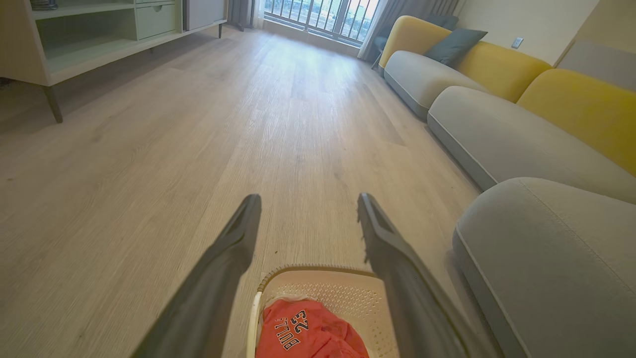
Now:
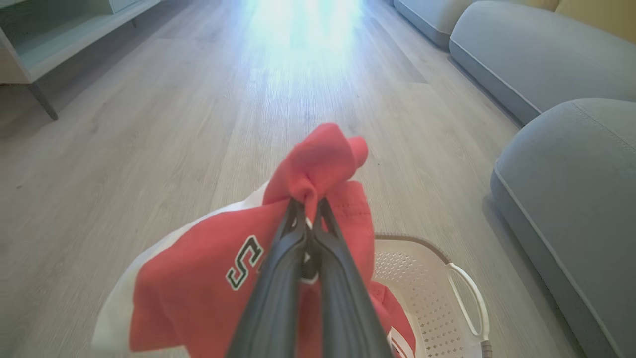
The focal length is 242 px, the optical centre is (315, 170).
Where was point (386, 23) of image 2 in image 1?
[376, 90]
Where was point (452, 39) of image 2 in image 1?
[430, 112]
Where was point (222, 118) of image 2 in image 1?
[221, 148]
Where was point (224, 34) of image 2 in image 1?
[232, 75]
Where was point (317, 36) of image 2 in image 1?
[315, 91]
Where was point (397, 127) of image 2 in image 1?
[376, 180]
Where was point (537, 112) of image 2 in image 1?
[495, 184]
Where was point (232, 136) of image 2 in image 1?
[227, 165]
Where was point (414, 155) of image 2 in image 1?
[389, 207]
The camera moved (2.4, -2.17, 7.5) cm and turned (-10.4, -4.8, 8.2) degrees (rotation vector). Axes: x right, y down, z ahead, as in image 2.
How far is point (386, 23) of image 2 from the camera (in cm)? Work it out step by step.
Match in image 1: (376, 90)
Lens distortion: small
With the camera's turn undone = (376, 90) rotated by (10.4, 4.8, -8.2) degrees = (388, 24)
Shift in x = 388 - 386 = 2 px, too small to triangulate
Estimated depth ≈ 204.4 cm
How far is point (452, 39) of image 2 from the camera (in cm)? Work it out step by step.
Match in image 1: (430, 112)
Lens distortion: small
With the camera's turn undone = (430, 112) rotated by (10.4, 4.8, -8.2) degrees = (451, 39)
Shift in x = 451 - 452 = -1 px, too small to triangulate
Estimated depth ≈ 149.9 cm
